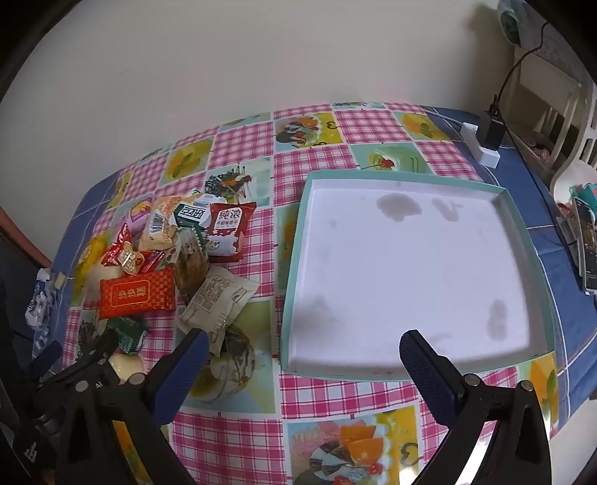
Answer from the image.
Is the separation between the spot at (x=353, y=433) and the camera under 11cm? No.
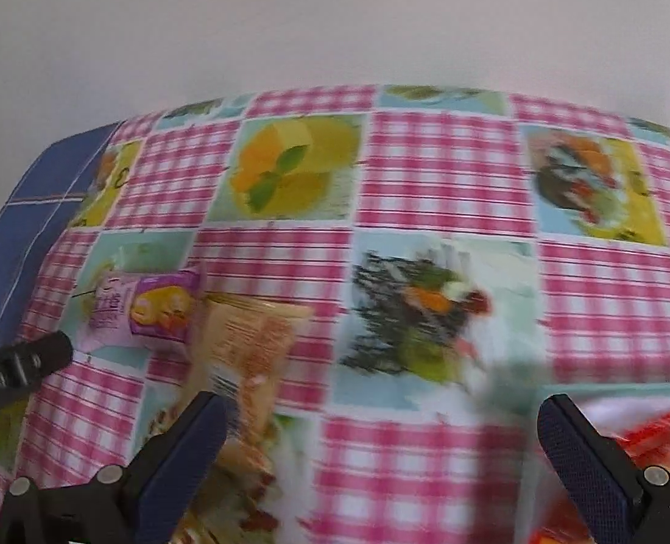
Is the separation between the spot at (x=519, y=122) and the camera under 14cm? No.
